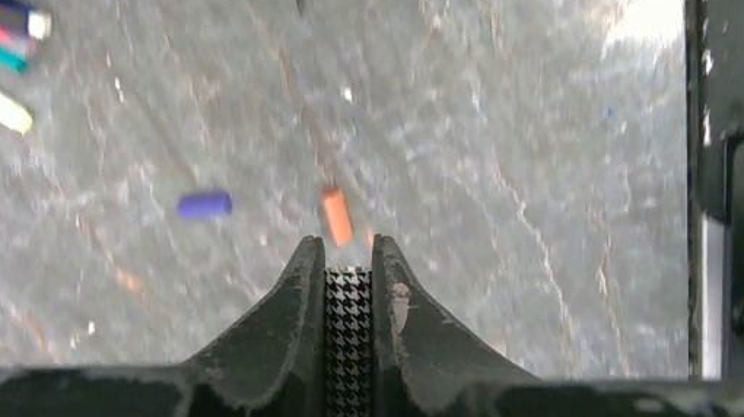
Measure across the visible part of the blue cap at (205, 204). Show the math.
Actual size ≈ 3.5 cm
Edges: (176, 208), (233, 202)
Size in the image = √((233 - 176)² + (208 - 202)²) = 57 px
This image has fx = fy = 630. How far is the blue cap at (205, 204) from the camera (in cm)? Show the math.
Depth = focal length · actual size / size in the image = 630 · 3.5 / 57 = 38.7 cm
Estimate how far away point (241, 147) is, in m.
0.352
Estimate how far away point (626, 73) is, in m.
0.293
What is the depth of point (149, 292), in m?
0.410
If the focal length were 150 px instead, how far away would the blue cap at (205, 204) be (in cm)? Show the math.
Depth = focal length · actual size / size in the image = 150 · 3.5 / 57 = 9.2 cm
